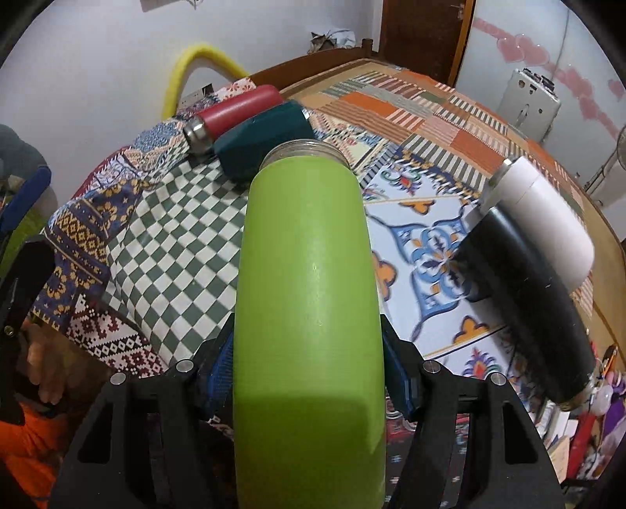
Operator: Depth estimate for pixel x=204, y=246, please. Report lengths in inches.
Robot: Depth: 7.9 inches.
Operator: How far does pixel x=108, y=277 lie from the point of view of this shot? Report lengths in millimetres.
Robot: About 219 millimetres.
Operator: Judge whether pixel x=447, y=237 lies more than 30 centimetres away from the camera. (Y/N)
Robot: N
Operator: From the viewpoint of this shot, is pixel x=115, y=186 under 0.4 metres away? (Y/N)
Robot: Y
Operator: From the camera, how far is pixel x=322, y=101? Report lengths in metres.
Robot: Maybe 0.663 metres.
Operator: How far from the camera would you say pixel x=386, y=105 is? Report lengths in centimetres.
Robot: Looks like 65.7 centimetres.
